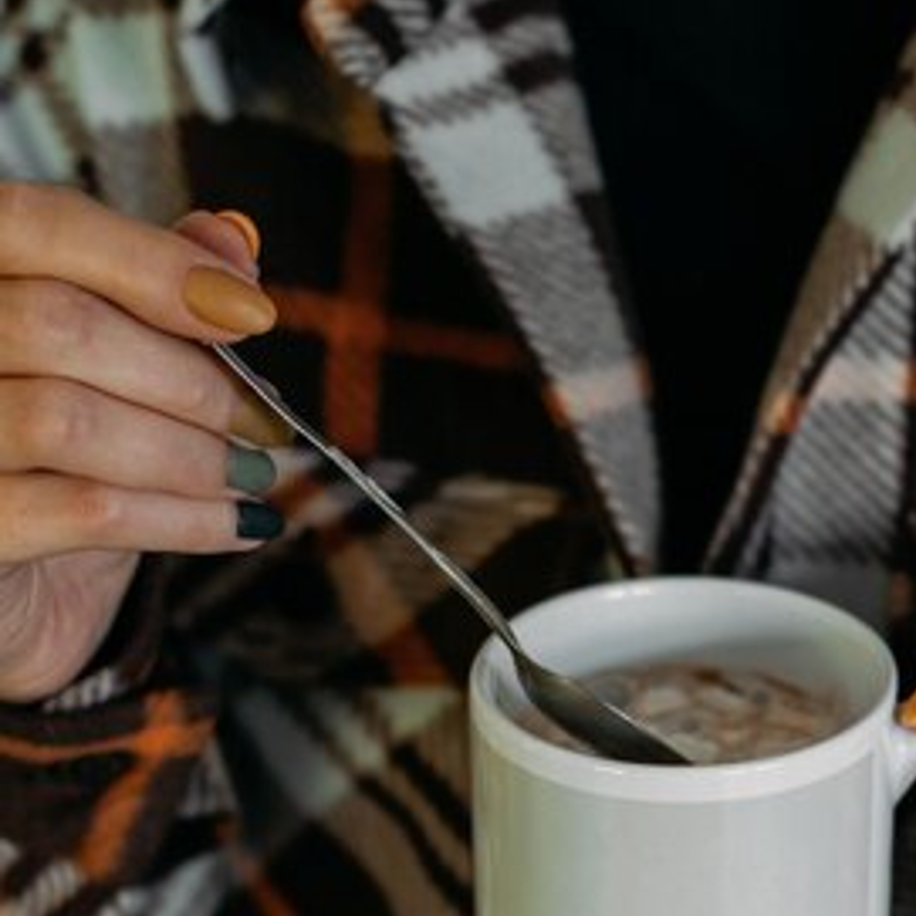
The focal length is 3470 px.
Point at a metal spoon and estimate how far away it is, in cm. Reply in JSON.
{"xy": [528, 667], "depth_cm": 68.8}
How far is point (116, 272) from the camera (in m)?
0.692
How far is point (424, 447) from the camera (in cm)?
86.0
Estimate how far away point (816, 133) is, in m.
0.869
